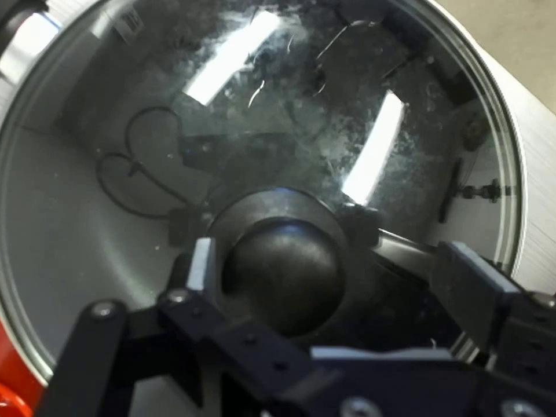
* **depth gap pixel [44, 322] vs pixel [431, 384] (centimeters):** 8.0
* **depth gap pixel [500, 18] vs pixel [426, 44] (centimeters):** 106.8
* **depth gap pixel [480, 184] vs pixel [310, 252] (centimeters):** 4.6
